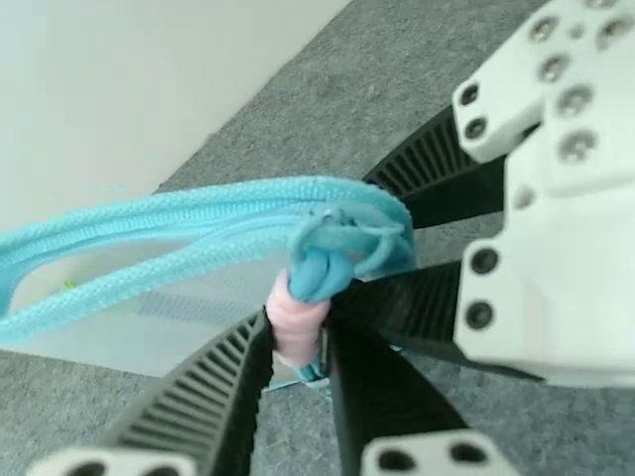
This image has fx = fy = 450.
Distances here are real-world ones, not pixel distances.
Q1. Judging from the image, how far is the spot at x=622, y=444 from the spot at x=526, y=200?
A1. Looks like 199 millimetres.

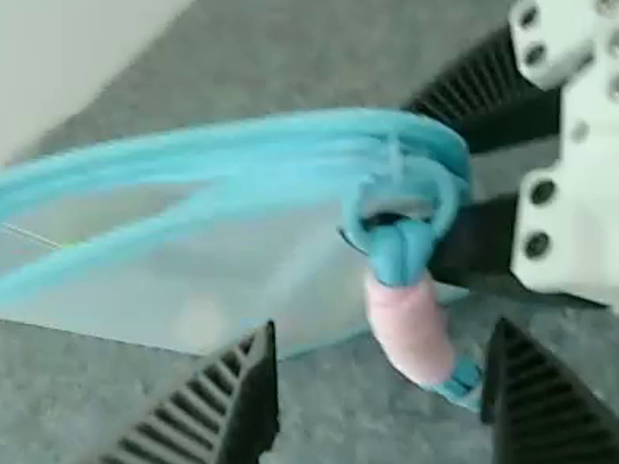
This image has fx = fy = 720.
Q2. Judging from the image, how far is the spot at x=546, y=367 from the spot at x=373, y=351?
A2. Looks like 231 millimetres.

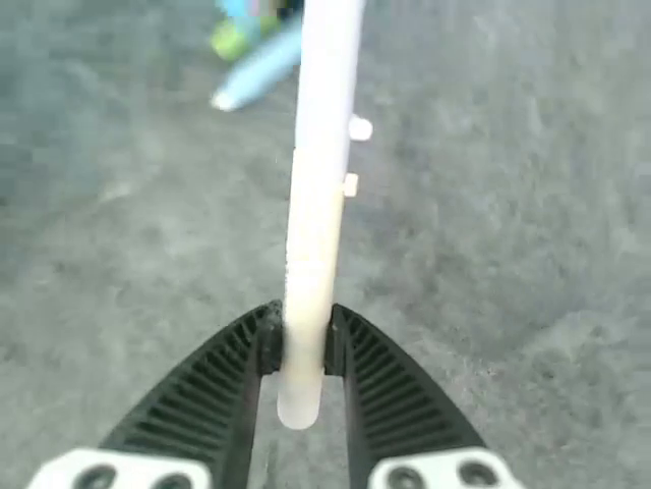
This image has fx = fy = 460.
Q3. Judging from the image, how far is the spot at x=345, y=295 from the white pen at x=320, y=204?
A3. Looks like 90 millimetres.

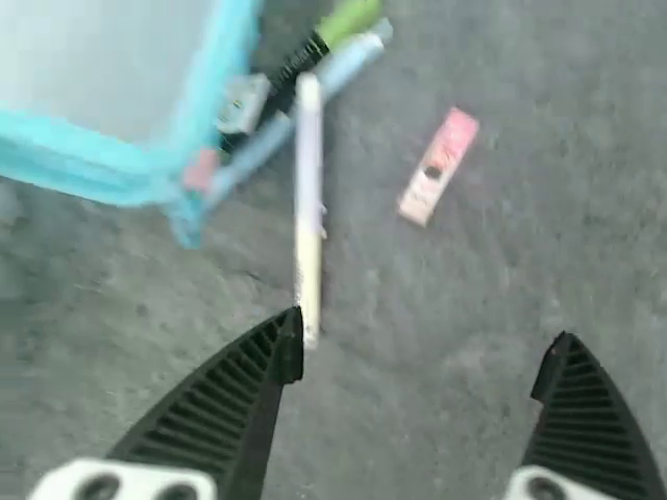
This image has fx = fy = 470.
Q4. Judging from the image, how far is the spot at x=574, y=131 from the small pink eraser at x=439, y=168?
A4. Looks like 83 millimetres.

